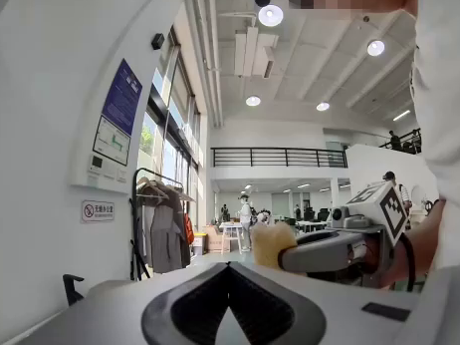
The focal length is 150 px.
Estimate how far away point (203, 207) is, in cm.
447.4
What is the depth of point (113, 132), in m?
0.74
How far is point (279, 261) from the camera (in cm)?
14.8
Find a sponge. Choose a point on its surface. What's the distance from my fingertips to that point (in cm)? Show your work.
Where the fingertips would meet: pixel (236, 256), depth ~ 11.0 cm
Sponge: pixel (271, 241), depth ~ 15.8 cm
Ahead = object depth - fingertip depth = 15.8 - 11.0 = 4.8 cm
Right of the fingertips ~ 4.2 cm
Down from the fingertips ~ 0.7 cm
Straight-line distance = sqrt(ahead**2 + right**2 + down**2) = sqrt(4.8**2 + 4.2**2 + 0.7**2) = 6.4 cm
